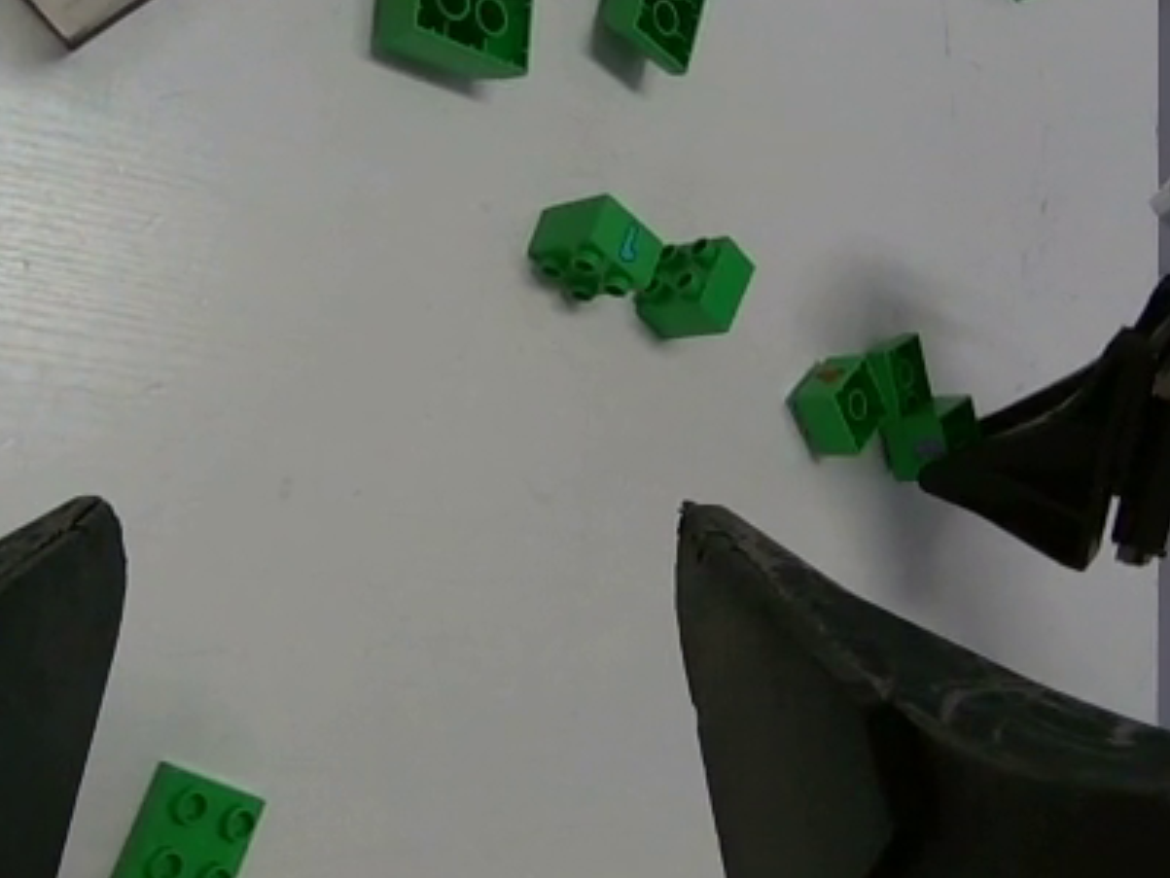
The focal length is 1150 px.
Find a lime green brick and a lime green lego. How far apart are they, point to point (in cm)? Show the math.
Lime green brick: at (695, 293), depth ≈ 41.7 cm
Lime green lego: at (182, 856), depth ≈ 30.5 cm
Difference across the image ≈ 22.8 cm
Depth difference = 41.7 − 30.5 = 11.2 cm
Straight-line distance = √(difference across the image² + depth difference²) = √(22.8² + 11.2²) = 25.4 cm
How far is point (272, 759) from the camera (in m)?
0.334
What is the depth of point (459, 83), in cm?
38.8
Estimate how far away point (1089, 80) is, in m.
0.698
